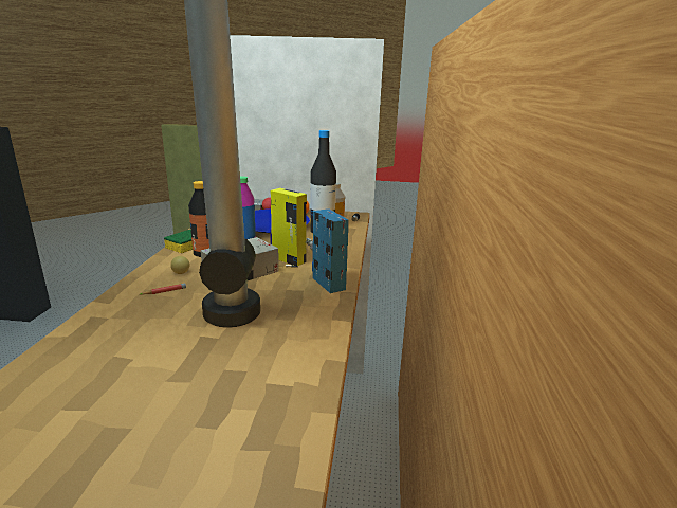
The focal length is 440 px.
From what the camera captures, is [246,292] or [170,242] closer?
[246,292]

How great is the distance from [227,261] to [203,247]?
379 millimetres

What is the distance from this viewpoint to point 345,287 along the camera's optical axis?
3.266 ft

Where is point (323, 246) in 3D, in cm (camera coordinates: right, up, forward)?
(-3.4, 1.7, 97.3)

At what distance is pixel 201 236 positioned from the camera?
113.0cm

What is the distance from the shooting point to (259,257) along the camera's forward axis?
3.380ft

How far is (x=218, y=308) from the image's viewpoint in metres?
0.834

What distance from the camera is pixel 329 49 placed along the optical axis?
150.0cm

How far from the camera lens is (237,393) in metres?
0.667

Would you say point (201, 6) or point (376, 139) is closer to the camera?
point (201, 6)

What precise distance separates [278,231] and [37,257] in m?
1.844

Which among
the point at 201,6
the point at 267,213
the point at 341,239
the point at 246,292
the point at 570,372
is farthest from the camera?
the point at 267,213

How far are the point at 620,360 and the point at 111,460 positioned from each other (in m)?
0.568

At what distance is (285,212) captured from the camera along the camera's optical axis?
1.083m

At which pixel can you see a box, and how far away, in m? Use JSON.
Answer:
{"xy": [330, 250], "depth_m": 0.945}

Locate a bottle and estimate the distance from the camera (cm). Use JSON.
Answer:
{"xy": [323, 179], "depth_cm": 127.7}

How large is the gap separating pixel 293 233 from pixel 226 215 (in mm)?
320

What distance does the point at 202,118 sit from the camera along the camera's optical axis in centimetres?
71.9

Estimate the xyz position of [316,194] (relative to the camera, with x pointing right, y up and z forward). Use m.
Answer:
(-0.063, 0.175, 1.298)
